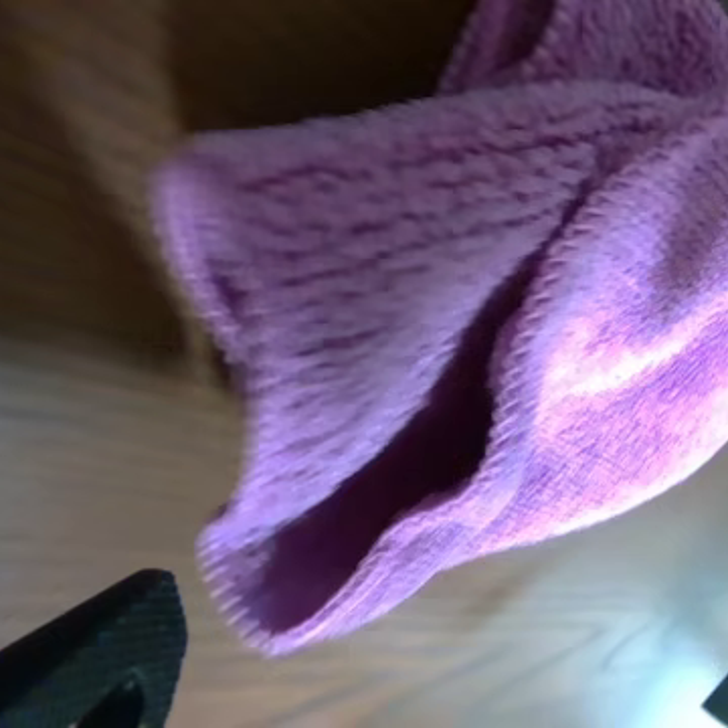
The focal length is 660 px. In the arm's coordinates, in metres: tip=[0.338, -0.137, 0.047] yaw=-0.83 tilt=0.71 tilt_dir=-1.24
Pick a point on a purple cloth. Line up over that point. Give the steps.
Purple cloth: pixel (522, 269)
Where the gripper would land: (376, 506)
Offset right in the picture ≈ 0.027 m
Offset up in the picture ≈ 0.035 m
Picture right, in the arm's axes = (cos(yaw), sin(yaw)) = (cos(-0.83), sin(-0.83)) = (0.675, -0.738)
Picture up, in the arm's axes = (-sin(yaw), cos(yaw)) = (0.738, 0.675)
Move = offset right * picture right + offset up * picture up = 0.027 * (0.675, -0.738) + 0.035 * (0.738, 0.675) = (0.044, 0.004) m
Target = tip + move = (0.338, -0.137) + (0.044, 0.004) = (0.382, -0.133) m
Distance to move = sqrt(0.044^2 + 0.004^2) = 0.044 m
Lined up before the move (within 0.02 m)? 0.044 >= 0.02, so no
